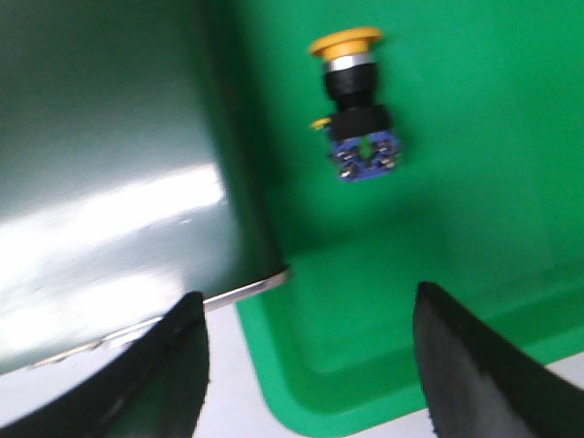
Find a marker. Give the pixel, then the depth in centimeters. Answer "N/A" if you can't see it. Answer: N/A
